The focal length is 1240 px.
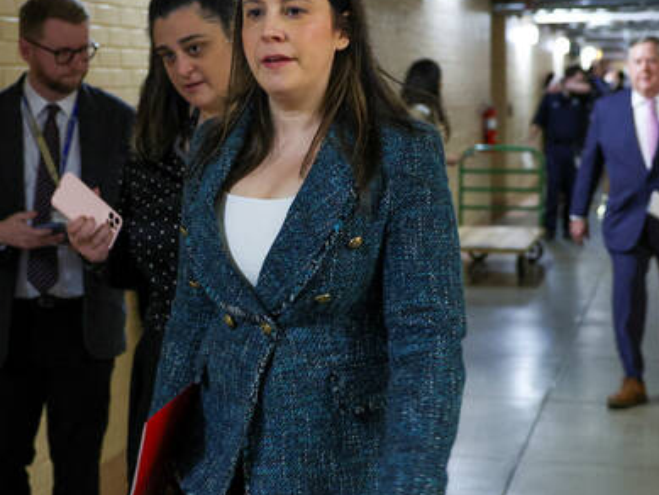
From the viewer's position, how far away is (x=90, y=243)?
108 inches

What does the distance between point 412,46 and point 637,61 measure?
4.63 meters

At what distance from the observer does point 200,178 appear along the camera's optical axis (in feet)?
6.47

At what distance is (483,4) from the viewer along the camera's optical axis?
14.3 m

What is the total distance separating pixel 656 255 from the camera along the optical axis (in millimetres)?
6095

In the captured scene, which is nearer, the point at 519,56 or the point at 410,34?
the point at 410,34

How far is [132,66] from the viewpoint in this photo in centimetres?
489

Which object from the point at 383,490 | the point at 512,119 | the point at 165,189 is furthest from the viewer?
the point at 512,119

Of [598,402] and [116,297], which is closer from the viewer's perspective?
[116,297]

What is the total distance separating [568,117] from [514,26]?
14.8ft

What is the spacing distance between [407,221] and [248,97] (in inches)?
15.1

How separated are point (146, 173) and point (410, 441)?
1.18 meters

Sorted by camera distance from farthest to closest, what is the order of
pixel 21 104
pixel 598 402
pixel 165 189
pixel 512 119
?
pixel 512 119 > pixel 598 402 > pixel 21 104 > pixel 165 189

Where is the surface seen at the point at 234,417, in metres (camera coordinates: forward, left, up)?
(1.81, 0.14, -0.25)

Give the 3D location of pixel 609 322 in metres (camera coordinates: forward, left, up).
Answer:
(8.21, -1.86, -0.50)

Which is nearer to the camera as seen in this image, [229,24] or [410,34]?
[229,24]

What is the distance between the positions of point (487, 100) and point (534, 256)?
398 centimetres

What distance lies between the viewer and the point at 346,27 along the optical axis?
1.93 metres

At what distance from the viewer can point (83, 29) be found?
11.0ft

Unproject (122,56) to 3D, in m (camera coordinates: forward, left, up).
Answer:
(4.79, 0.79, 0.73)

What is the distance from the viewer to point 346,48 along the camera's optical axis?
76.2 inches

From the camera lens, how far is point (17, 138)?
10.9 feet

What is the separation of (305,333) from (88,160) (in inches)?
69.4
